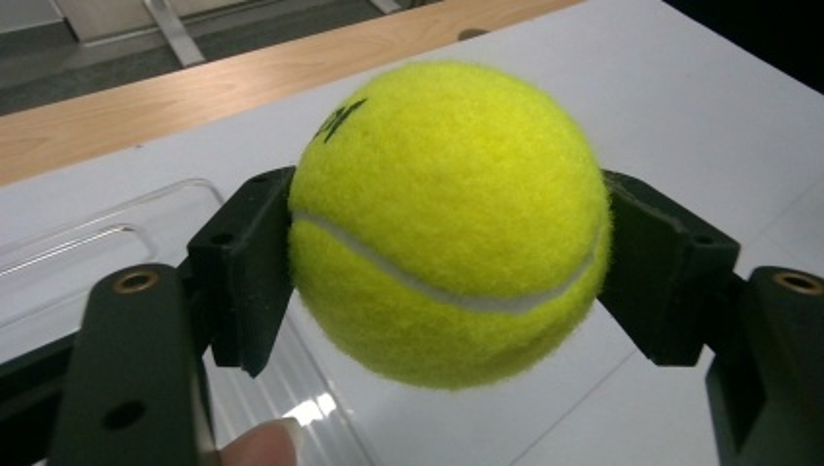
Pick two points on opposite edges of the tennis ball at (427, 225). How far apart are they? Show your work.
Physical size ~ 6.7 cm
Endpoints: (292, 225), (609, 225)
Size in pixels = 609 - 292 = 317 px
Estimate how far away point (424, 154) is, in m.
0.074
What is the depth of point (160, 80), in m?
0.365
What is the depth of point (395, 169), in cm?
7.5
